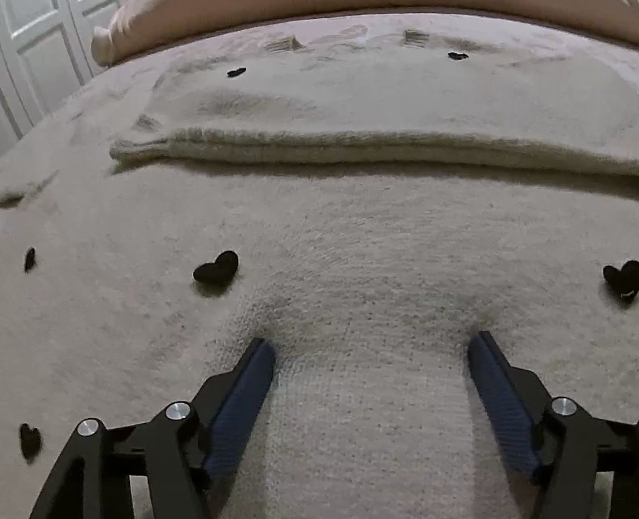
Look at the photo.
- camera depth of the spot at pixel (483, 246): 0.130 m.
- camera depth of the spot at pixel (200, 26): 0.593 m.
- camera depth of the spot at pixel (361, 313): 0.122 m.
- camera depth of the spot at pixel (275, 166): 0.195 m.
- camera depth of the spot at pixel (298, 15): 0.566 m.
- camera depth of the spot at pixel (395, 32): 0.390 m.
